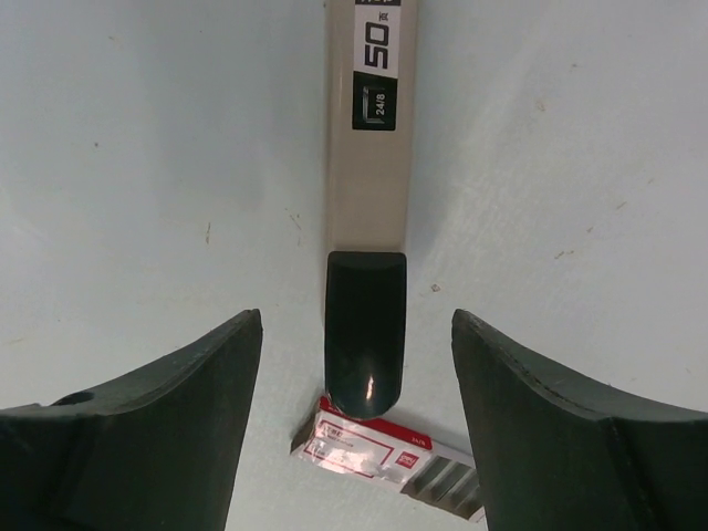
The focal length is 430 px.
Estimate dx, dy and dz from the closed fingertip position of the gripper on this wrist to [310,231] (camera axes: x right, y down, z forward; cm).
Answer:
(-2.0, -3.3, 4.1)

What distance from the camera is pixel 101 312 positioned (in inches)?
8.37

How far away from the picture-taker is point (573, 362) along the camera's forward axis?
21.9 cm

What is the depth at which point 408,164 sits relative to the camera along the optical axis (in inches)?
5.33

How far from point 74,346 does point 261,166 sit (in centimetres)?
14.3

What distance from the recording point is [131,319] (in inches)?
8.42

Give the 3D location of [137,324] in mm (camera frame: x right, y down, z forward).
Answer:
(-111, 28, 215)

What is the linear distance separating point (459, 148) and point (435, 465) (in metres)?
0.175

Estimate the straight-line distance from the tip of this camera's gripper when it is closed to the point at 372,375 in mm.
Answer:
21

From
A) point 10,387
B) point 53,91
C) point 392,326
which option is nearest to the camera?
point 392,326

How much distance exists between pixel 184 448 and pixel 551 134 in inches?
6.47

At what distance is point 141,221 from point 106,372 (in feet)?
0.309

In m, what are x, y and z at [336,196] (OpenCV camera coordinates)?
(-0.007, -0.023, 0.138)

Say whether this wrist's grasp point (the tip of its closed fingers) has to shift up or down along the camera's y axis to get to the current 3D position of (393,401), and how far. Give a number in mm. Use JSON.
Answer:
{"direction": "down", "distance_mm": 31}

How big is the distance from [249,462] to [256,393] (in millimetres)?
57

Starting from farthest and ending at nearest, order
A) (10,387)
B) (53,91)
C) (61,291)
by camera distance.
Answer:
1. (10,387)
2. (61,291)
3. (53,91)

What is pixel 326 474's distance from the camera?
26.1cm

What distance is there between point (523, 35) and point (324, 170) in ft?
0.291

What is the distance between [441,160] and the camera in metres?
0.175

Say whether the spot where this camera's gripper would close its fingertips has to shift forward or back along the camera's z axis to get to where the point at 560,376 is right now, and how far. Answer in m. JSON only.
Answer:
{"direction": "back", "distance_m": 0.062}

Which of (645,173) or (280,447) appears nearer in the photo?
(645,173)

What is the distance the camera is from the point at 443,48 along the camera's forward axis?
0.514 feet

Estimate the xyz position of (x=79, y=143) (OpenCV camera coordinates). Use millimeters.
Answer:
(-115, -51, 175)

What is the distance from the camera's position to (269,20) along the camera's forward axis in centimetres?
15.4

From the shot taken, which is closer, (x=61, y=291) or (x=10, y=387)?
(x=61, y=291)

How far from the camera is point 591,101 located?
163mm

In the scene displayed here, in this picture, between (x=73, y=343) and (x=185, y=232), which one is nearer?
(x=185, y=232)
